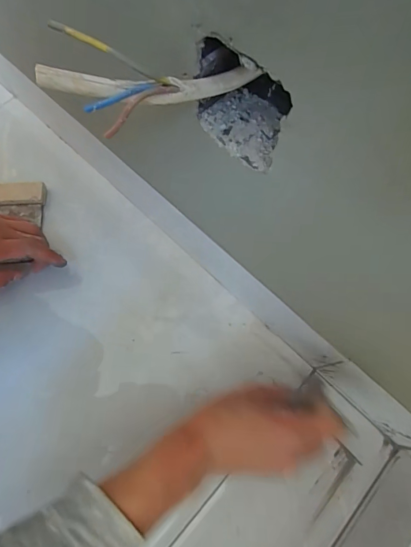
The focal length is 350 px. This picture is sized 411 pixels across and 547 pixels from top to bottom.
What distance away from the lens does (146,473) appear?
10.75 inches

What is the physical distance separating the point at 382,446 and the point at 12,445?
0.41 metres

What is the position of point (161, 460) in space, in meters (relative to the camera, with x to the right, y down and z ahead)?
(-0.035, 0.150, 0.278)

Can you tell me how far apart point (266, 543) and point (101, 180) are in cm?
48.8

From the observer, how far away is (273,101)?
0.23m

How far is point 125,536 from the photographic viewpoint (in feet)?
0.82

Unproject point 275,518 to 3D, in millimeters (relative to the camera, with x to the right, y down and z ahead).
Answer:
(75, 261, 368)

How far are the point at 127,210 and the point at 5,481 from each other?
1.136 ft

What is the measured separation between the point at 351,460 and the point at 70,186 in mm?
499

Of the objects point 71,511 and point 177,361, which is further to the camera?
point 177,361

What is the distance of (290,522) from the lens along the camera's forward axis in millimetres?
365

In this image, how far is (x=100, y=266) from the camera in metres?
0.45

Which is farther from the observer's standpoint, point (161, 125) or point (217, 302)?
point (217, 302)

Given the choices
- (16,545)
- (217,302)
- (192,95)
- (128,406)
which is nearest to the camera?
(192,95)

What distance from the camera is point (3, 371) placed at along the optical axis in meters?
0.41

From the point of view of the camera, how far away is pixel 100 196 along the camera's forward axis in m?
0.49

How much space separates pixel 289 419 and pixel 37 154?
1.591 feet

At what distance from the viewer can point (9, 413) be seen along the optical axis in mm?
392

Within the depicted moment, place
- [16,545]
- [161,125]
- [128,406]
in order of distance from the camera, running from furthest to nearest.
[128,406] > [161,125] > [16,545]

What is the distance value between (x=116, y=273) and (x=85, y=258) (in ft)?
0.15

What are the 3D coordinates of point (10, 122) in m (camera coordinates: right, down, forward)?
(-0.301, -0.234, 0.534)

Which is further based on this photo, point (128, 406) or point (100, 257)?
point (100, 257)

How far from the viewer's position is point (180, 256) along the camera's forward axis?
45.7 cm
